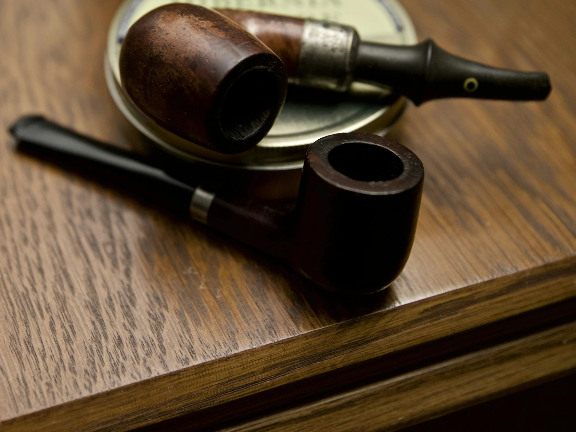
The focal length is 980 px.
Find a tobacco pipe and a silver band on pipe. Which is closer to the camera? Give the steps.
Tobacco pipe: pixel (302, 230), depth: about 27.4 cm
Silver band on pipe: pixel (327, 55), depth: about 31.1 cm
Comparison: 27.4 < 31.1
Answer: tobacco pipe
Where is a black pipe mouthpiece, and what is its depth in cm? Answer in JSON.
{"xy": [443, 75], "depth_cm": 30.9}
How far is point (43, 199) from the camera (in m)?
0.33
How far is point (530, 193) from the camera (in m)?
0.32
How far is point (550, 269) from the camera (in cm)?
30.0
